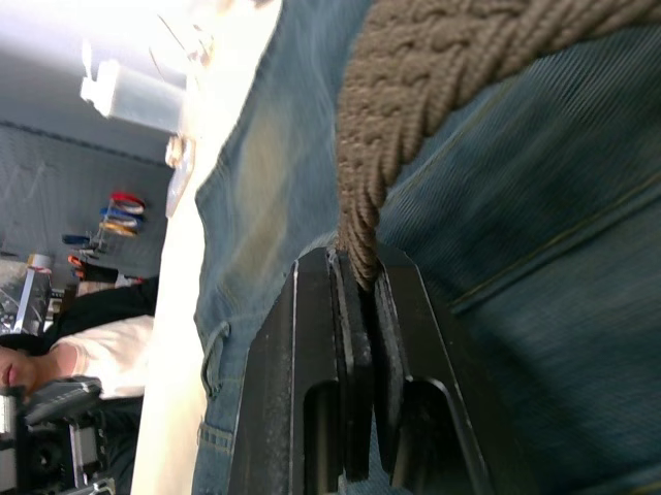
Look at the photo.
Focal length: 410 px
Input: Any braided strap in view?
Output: yes
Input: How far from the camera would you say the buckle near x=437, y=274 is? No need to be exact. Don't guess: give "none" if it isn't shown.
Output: none
